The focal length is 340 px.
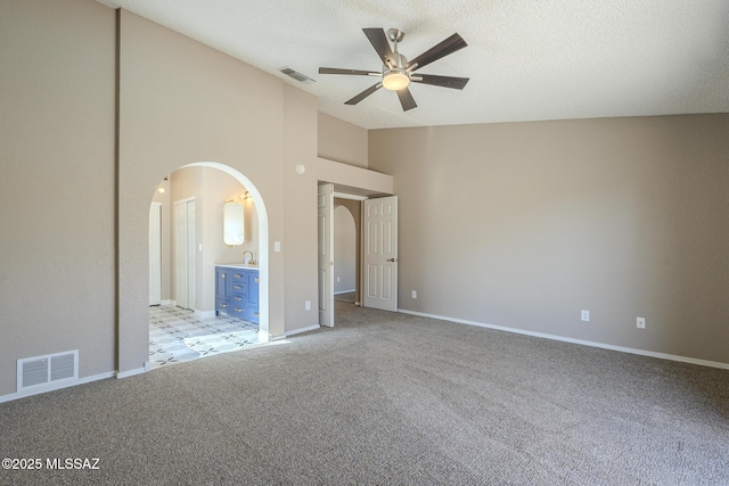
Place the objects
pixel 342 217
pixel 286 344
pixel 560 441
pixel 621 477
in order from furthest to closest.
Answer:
pixel 342 217, pixel 286 344, pixel 560 441, pixel 621 477

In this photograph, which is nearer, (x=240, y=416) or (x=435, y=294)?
(x=240, y=416)

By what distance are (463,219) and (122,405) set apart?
4545mm

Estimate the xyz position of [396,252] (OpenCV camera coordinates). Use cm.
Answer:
(56, 16, 595)

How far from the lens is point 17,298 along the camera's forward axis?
264cm

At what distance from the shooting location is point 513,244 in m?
4.78

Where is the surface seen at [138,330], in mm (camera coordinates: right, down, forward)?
(-2097, 813, 3184)

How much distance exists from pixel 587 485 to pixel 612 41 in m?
3.04

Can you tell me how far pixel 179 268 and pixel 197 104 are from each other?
381 centimetres

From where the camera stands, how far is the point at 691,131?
3672 millimetres

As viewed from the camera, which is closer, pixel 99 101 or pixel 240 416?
pixel 240 416

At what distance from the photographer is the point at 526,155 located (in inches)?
184

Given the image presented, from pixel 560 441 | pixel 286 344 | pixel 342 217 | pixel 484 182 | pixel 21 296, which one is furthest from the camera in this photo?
pixel 342 217

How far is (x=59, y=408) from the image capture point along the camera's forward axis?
249cm

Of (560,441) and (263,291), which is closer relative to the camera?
(560,441)

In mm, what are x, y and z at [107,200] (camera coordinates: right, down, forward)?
(-2274, -373, 3039)

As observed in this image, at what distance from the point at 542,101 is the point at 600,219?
157 cm

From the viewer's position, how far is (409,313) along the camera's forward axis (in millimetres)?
5828

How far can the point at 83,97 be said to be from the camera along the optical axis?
2916 millimetres

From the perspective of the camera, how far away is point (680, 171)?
3.72 m

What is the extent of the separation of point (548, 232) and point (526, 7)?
286 cm

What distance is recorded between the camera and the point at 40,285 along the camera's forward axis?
108 inches

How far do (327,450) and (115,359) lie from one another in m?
2.29
